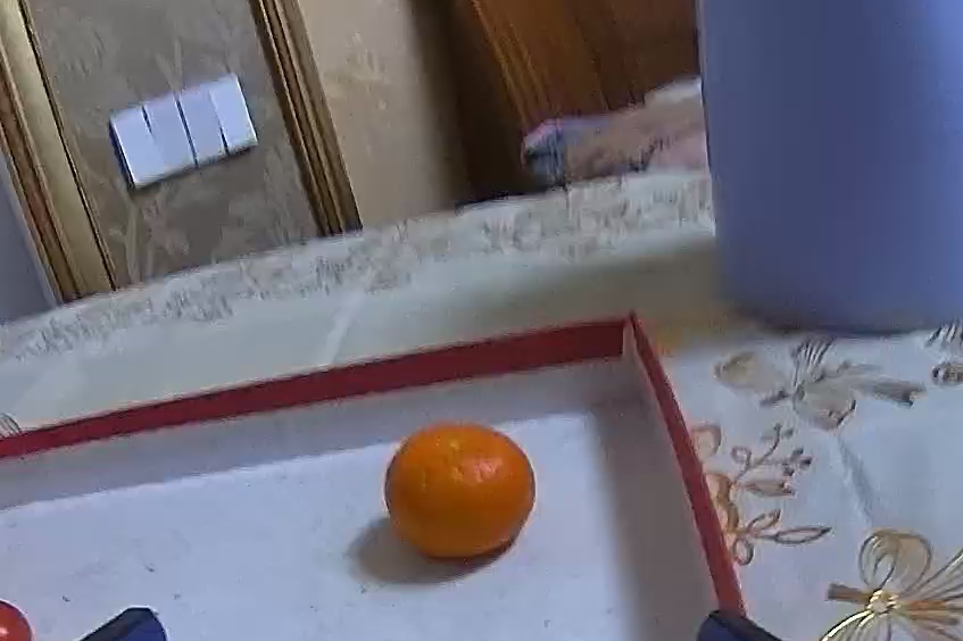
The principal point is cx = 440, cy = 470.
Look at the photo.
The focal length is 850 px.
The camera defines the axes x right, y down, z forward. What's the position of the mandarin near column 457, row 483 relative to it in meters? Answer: (0.007, 0.021, 0.238)
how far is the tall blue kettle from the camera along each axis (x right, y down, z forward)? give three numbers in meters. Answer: (0.173, -0.110, 0.286)
